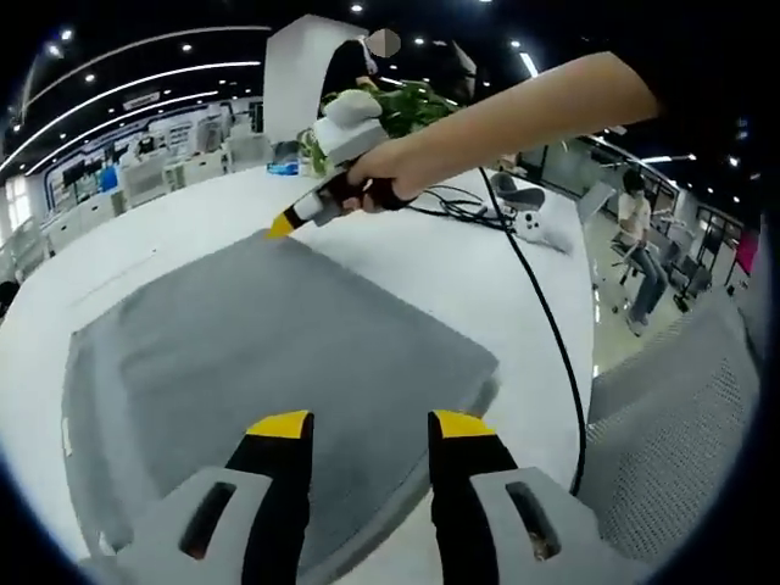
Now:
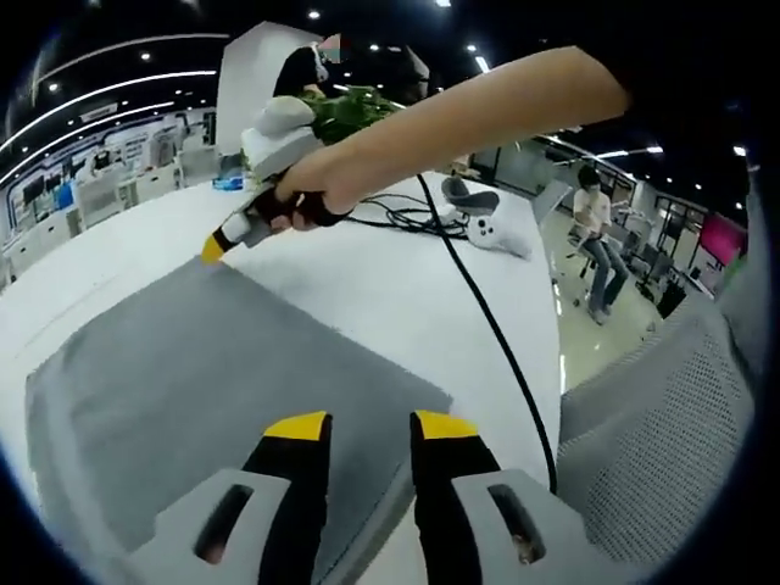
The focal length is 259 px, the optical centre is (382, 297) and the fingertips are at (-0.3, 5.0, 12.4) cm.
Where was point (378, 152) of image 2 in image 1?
[443, 146]
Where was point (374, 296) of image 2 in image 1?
[432, 275]
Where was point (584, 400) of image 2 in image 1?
[615, 382]
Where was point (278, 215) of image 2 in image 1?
[350, 197]
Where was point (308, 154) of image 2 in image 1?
[380, 144]
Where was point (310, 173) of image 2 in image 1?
[381, 161]
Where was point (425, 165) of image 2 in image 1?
[483, 157]
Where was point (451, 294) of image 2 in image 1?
[500, 278]
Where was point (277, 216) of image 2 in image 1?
[348, 198]
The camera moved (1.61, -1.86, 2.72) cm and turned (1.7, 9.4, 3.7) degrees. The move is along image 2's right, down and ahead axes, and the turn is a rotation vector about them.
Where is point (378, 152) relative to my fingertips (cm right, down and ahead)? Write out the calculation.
Match in image 1: (443, 146)
Lens distortion: too large to triangulate
Depth by eye ≈ 16.8 cm
Right of the camera ≈ -0.3 cm
Down from the camera ≈ -10.5 cm
From the fingertips = (right, down, depth) − fingertips = (-0.3, -10.5, 16.8) − (-0.3, 5.0, 12.4) = (0.0, -15.5, 4.4) cm
Is that point where the fingertips would close? no
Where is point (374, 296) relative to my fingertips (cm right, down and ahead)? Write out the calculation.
Match in image 1: (432, 275)
Lens distortion: small
Corrected for the turn = (432, 275) rotated by (-1.7, -9.4, -3.7) degrees = (388, 281)
Disparity in y = 281 − 296 = -15 px
Pixels from centre = 281 − 297 = -16 px
Depth = (focal length × move down − pixels from centre × move ahead) / disparity = (259 × (-1.86) − (-16) × 2.72) / (-15) = (-481.74 − (-43.52)) / (-15) = -438.22 / (-15) = 29.2 cm
Right of the camera = (x − centre x) × depth / focal length = (374 − 382) × 29.2 / 259 = -0.9 cm
Down from the camera = (y − centre y) × depth / focal length = (296 − 297) × 29.2 / 259 = -0.1 cm
From the fingertips = (right, down, depth) − fingertips = (-0.9, -0.1, 29.2) − (-0.3, 5.0, 12.4) = (-0.6, -5.1, 16.8) cm
Is that point where the fingertips would close? no
